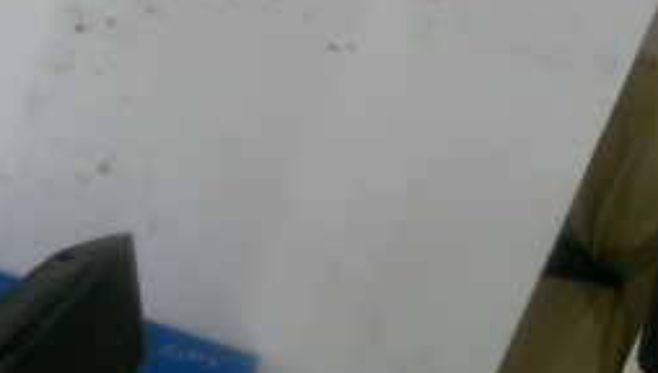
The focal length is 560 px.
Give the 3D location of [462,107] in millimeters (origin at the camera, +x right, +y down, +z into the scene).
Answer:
(74, -44, 315)

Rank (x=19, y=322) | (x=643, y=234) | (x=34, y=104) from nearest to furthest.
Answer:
(x=19, y=322), (x=34, y=104), (x=643, y=234)

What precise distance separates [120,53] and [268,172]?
101 mm

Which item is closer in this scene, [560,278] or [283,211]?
[283,211]

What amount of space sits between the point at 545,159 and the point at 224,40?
0.623 ft

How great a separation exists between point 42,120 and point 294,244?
15.2 cm

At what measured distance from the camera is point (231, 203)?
0.314 m

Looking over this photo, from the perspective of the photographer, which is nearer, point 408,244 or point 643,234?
point 408,244

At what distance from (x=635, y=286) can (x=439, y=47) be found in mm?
276

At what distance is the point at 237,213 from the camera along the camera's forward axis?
31.4 centimetres

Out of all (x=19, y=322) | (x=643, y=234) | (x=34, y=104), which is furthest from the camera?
(x=643, y=234)

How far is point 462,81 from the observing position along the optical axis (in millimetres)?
314

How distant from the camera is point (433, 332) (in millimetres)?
324

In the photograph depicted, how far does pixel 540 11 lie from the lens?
31.0cm

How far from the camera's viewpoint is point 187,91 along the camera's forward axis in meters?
0.309

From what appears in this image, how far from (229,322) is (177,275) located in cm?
4.0

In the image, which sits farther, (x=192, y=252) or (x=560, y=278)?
(x=560, y=278)

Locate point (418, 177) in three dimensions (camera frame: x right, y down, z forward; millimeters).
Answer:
(50, -5, 317)

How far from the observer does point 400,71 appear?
1.025 feet

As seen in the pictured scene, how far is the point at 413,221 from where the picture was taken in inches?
12.54

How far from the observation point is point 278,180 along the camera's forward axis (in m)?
0.314

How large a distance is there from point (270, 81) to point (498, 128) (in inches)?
5.08

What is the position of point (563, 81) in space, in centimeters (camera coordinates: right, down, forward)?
(13.0, -5.8, 31.5)
